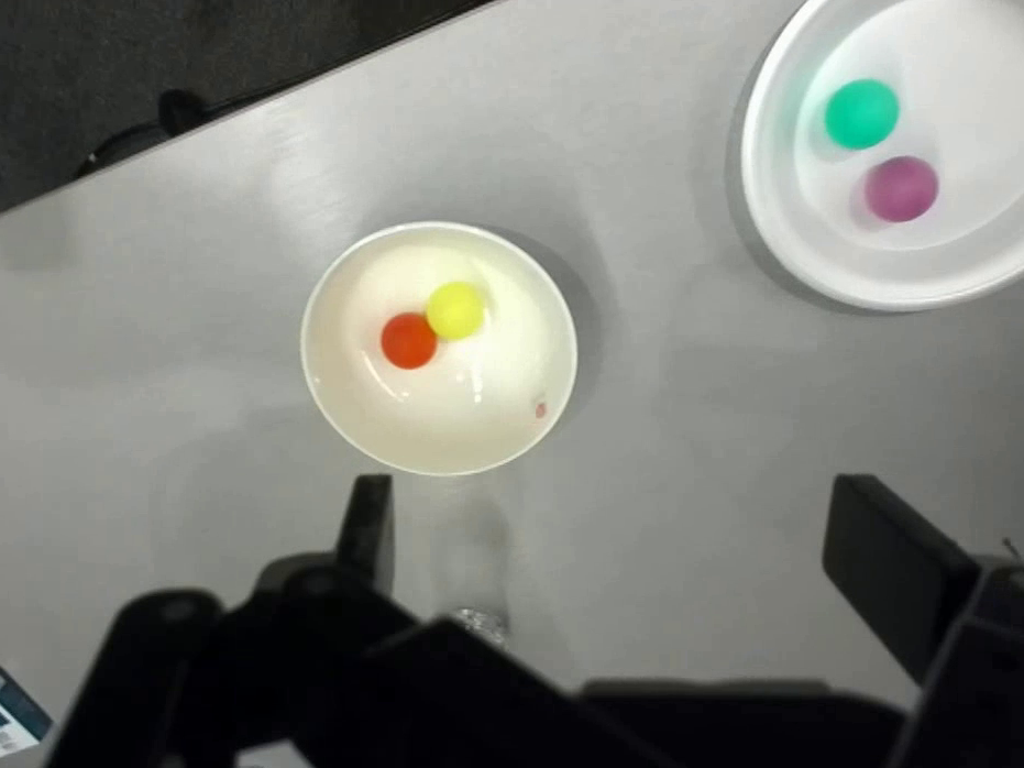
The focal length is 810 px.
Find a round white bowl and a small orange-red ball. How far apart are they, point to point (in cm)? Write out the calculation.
Round white bowl: pixel (449, 435), depth ~ 56.8 cm
Small orange-red ball: pixel (404, 343), depth ~ 54.5 cm
Difference in the image plane ~ 7.0 cm
Depth difference = 56.8 - 54.5 = 2.3 cm
Total distance = sqrt(difference in the image plane**2 + depth difference**2) = sqrt(7.0**2 + 2.3**2) = 7.4 cm
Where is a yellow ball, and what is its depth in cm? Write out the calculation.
Position in the image: (460, 308)
Edge pixels: (425, 311), (485, 311)
Span in pixels = 485 - 425 = 60 px
True span ~ 4.0 cm
Depth = focal length * true span / span in pixels = 810 * 4.0 / 60 = 54.0 cm
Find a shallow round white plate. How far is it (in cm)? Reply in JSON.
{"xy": [1020, 121], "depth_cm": 48.6}
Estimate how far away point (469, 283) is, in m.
0.540
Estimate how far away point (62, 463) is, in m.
0.671
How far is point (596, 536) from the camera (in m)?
0.658
